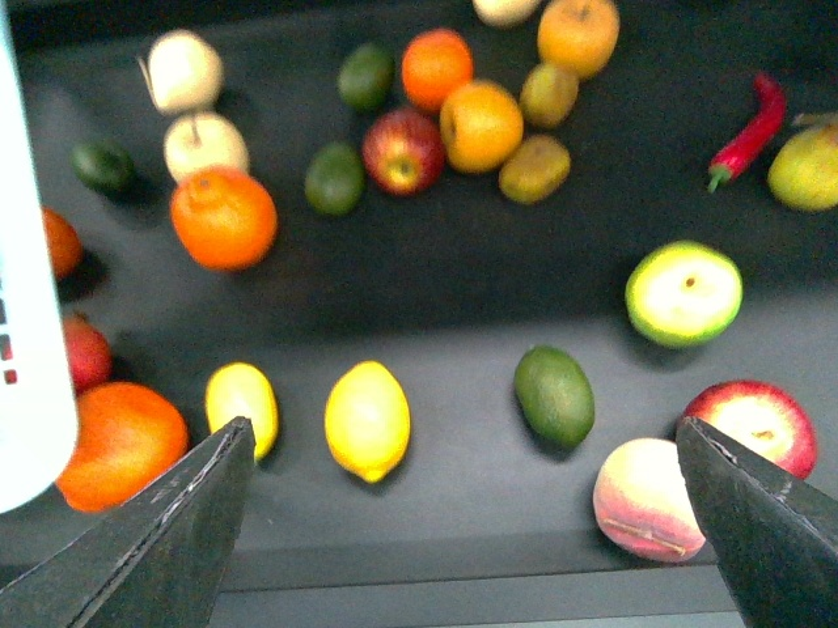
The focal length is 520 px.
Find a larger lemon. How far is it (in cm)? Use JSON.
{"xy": [367, 419], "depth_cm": 38.7}
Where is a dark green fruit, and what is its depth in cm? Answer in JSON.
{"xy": [554, 391], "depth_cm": 39.4}
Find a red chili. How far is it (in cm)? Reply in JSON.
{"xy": [746, 130], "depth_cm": 53.0}
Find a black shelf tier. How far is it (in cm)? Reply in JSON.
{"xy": [460, 302], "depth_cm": 48.7}
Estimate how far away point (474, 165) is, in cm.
52.4
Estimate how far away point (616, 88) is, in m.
0.602
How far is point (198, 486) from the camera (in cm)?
7.8
